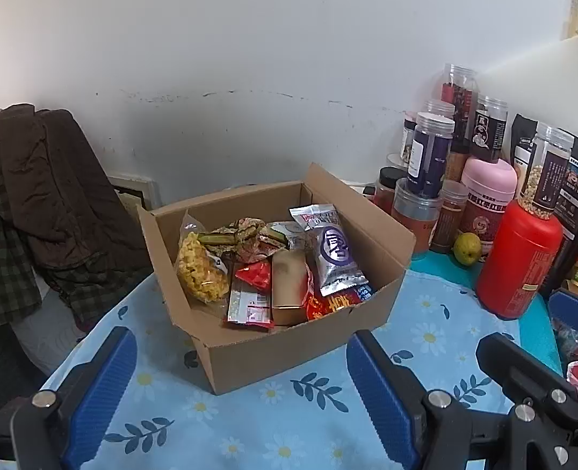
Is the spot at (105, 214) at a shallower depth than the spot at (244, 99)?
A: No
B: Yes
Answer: A
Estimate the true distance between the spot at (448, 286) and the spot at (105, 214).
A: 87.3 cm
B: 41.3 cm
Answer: A
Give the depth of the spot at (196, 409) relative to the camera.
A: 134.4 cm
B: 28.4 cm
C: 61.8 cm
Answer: B
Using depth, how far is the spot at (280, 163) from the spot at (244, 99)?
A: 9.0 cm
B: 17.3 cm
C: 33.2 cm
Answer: B
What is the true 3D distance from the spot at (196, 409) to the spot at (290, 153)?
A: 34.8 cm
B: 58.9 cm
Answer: B
